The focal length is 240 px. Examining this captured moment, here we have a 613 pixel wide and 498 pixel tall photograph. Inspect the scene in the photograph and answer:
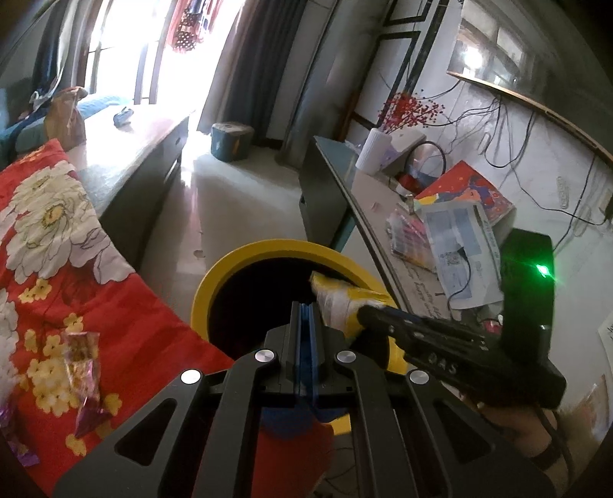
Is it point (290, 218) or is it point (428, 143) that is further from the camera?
point (290, 218)

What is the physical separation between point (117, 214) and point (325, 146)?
3.149 feet

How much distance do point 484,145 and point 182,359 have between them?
993mm

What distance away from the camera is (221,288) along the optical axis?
0.275 meters

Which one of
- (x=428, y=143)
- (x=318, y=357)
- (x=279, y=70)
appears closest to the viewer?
(x=318, y=357)

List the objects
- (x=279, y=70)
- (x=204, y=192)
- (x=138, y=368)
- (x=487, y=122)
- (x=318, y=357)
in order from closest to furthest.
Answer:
(x=318, y=357) → (x=138, y=368) → (x=487, y=122) → (x=204, y=192) → (x=279, y=70)

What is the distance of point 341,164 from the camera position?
37.29 inches

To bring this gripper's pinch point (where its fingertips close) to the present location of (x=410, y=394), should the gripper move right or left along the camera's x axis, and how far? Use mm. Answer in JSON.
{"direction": "right", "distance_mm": 34}

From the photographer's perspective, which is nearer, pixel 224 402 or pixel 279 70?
pixel 224 402

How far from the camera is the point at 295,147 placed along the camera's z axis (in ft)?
5.571

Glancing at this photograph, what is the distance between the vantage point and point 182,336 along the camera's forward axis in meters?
0.148

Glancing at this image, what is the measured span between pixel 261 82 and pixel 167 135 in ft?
3.574

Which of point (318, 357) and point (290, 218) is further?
point (290, 218)

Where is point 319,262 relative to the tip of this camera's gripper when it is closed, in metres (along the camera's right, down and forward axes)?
(0.023, -0.018, 0.233)

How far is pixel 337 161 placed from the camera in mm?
969

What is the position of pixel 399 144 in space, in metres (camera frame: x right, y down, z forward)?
(0.453, -0.516, 0.986)

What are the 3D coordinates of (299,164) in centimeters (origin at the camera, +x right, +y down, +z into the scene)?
(-4.0, -68.6, 176.5)

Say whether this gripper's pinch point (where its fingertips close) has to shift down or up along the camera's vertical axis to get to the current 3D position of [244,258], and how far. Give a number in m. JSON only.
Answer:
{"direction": "up", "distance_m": 0.025}

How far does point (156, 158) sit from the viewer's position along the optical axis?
746 millimetres

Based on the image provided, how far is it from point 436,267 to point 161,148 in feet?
3.572

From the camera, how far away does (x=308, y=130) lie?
1597 mm

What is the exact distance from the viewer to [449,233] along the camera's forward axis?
1.952ft

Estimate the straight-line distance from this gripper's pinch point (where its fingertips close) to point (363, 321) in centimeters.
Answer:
7.6

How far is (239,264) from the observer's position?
303 millimetres

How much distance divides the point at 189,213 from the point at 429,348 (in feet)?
4.017

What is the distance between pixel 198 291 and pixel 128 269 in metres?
0.089

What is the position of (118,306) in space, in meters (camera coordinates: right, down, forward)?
(-0.148, 0.044, 0.141)
